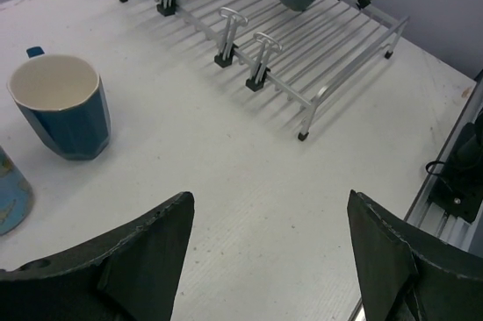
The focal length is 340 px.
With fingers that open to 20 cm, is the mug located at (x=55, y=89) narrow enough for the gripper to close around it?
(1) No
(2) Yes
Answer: (2) Yes
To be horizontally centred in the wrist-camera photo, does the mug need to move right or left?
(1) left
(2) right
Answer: (2) right
